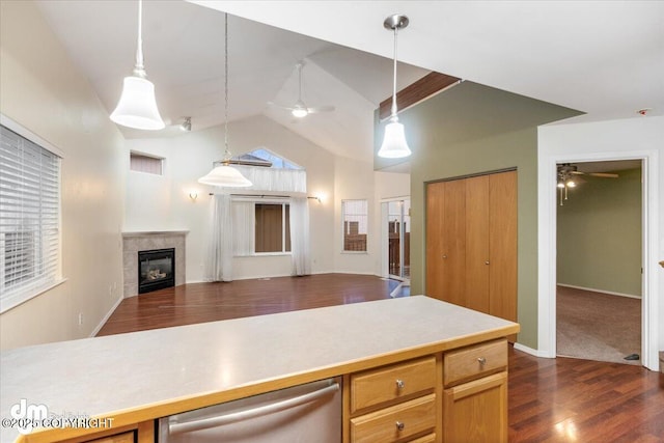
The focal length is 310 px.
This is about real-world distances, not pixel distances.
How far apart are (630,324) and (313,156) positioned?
6958 millimetres

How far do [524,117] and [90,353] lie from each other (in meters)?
3.96

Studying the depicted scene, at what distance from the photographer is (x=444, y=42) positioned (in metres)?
1.77

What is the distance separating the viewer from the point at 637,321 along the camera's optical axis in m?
4.16

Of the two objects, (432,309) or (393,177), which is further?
(393,177)

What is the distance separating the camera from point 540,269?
3.18 meters

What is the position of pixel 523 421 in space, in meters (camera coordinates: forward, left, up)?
(2.12, -1.32, -1.38)

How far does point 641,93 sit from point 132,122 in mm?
3452

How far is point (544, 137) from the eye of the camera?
10.4 feet

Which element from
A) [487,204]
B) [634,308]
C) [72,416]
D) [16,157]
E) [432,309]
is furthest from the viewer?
[634,308]

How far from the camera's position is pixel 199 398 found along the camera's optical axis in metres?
0.86

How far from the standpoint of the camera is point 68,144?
9.65 ft

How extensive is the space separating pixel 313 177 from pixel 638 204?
21.8ft

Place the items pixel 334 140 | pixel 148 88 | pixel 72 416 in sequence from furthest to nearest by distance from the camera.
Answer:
1. pixel 334 140
2. pixel 148 88
3. pixel 72 416

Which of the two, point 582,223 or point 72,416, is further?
point 582,223

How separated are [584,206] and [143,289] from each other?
29.2 feet

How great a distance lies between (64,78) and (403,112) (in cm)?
410

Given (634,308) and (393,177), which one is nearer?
(634,308)

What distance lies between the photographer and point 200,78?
163 inches

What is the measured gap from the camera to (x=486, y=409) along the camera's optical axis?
1420mm

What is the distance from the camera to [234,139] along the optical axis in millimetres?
7574

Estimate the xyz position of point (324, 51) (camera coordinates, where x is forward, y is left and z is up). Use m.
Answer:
(4.79, 0.12, 2.64)

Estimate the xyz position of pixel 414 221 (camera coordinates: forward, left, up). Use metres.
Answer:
(4.76, -1.27, 0.00)
